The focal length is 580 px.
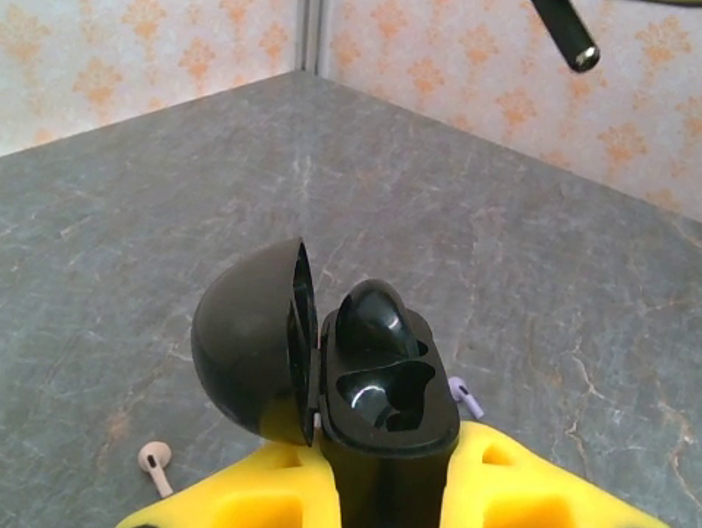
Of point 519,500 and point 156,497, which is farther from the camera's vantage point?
point 156,497

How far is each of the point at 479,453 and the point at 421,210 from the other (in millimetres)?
503

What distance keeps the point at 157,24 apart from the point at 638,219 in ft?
1.93

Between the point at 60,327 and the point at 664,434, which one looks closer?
the point at 664,434

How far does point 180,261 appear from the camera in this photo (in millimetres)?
466

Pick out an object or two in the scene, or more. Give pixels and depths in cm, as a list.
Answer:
- charging case [381, 389]: 9.0 cm

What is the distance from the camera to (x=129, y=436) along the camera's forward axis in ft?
1.10

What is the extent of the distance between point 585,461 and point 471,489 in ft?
1.06

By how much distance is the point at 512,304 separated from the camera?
0.47 m

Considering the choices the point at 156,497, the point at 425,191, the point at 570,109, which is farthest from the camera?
the point at 570,109

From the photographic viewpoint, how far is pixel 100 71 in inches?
25.34

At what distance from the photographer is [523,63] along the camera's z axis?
71.1 cm

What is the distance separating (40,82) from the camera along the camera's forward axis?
59.6 cm

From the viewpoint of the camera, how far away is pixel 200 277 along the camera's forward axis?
1.488 ft

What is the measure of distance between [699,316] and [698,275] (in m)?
0.07

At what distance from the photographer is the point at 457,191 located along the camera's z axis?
609 mm

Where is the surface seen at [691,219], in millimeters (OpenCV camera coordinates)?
(379, -50, 618)

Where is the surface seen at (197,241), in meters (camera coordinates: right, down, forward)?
(-0.128, -0.019, 0.490)
